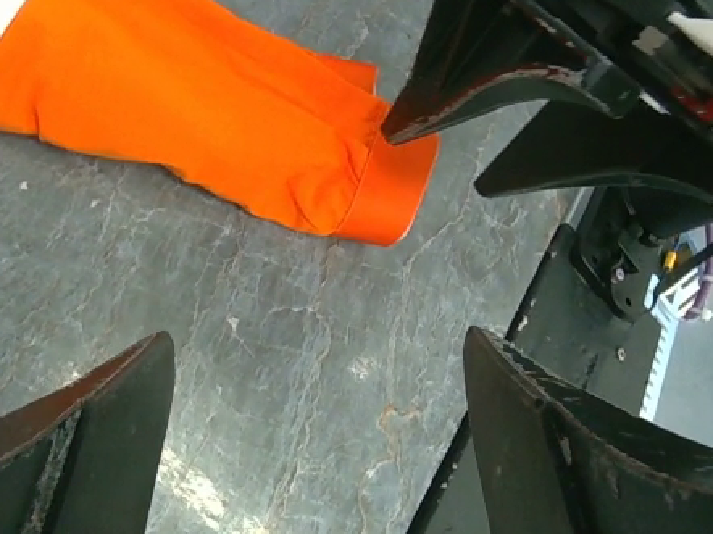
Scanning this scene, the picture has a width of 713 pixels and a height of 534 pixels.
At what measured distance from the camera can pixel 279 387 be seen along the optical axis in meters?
0.269

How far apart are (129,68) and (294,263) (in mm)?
111

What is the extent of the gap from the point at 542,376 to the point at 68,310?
177 mm

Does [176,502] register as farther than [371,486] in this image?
No

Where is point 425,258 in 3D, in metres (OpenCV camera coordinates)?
(0.037, -0.004, 0.347)

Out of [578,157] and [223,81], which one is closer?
[223,81]

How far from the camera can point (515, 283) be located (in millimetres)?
388

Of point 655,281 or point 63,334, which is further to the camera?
point 655,281

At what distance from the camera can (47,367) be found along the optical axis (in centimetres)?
21.6

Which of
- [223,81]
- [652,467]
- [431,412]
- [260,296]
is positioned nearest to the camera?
[652,467]

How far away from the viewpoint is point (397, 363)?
1.027 ft

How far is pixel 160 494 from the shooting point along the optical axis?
8.92 inches

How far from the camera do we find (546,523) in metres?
0.097

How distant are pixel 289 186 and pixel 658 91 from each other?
151 mm

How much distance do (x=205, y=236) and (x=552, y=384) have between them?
0.190 metres

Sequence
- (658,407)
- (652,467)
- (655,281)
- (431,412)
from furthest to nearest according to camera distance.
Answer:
(655,281), (658,407), (431,412), (652,467)

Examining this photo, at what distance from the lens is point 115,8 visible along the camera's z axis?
0.230 meters

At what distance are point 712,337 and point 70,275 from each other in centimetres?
48.4

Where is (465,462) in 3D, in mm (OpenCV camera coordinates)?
(54, 98, 319)

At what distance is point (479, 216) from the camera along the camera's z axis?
38.6 cm

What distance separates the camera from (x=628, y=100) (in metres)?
0.188

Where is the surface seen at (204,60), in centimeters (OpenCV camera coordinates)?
(-6.1, -8.3, 25.1)

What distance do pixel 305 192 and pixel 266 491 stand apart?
0.422 feet
